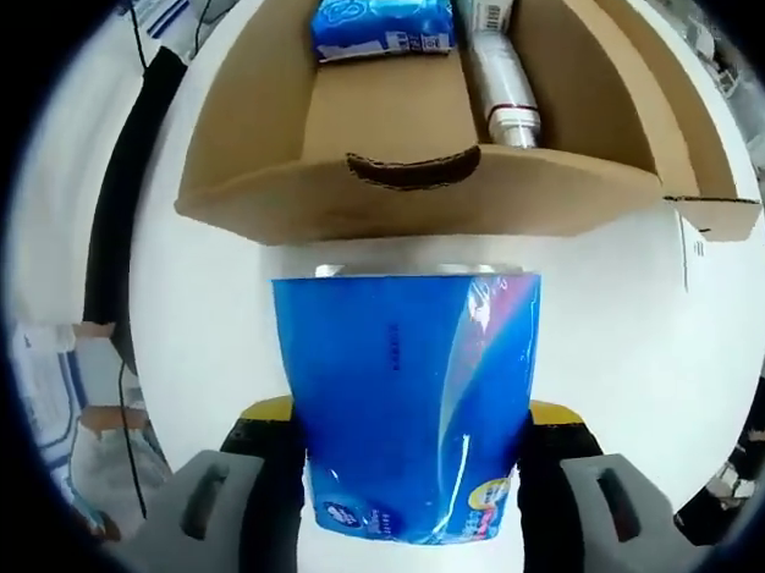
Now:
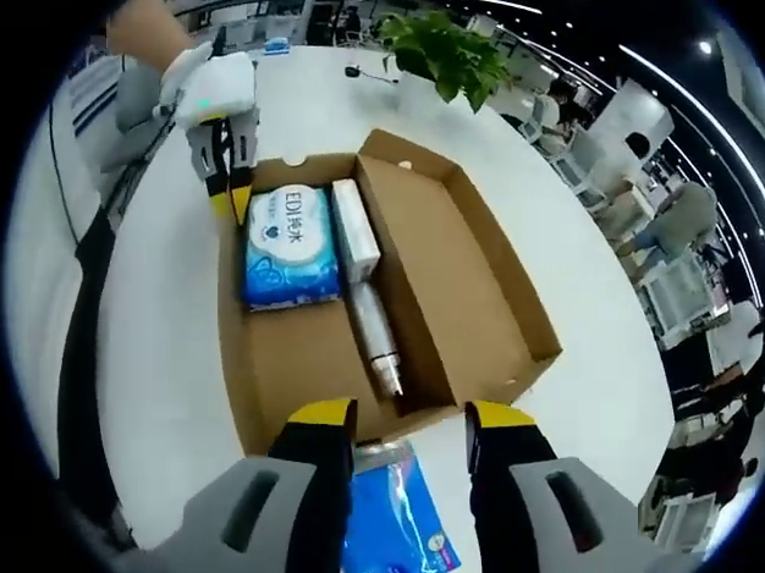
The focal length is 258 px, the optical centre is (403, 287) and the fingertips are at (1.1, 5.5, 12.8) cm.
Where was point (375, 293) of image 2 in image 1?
[507, 42]
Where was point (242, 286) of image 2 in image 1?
[309, 23]
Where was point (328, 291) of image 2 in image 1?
[434, 28]
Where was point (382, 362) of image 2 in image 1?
[508, 114]
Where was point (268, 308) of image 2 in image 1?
[345, 55]
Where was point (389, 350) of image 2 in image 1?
[522, 101]
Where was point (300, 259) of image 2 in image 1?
out of view
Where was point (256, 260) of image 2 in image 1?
[333, 1]
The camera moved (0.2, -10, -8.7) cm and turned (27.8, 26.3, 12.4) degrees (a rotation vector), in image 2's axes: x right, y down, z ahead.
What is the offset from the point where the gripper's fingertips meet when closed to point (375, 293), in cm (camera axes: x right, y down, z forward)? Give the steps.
Match in image 1: (507, 42)
Lens distortion: too large to triangulate
Depth ≈ 25.9 cm
Right of the camera = (x - centre x) × depth / focal length = (375 - 403) × 25.9 / 258 = -2.8 cm
Down from the camera = (y - centre y) × depth / focal length = (293 - 287) × 25.9 / 258 = 0.6 cm
From the fingertips = (right, down, depth) - fingertips = (-2.8, 0.6, 25.9) - (1.1, 5.5, 12.8) = (-3.9, -4.9, 13.1) cm
If I closed now, would that point be between the fingertips? no
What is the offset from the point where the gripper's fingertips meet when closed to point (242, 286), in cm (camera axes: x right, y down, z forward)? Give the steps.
Match in image 1: (309, 23)
Lens distortion: too large to triangulate
Depth ≈ 22.2 cm
Right of the camera ≈ -16.2 cm
Down from the camera ≈ -0.1 cm
From the fingertips = (right, down, depth) - fingertips = (-16.2, -0.1, 22.2) - (1.1, 5.5, 12.8) = (-17.3, -5.6, 9.4) cm
If I closed now, would that point be between the fingertips? no
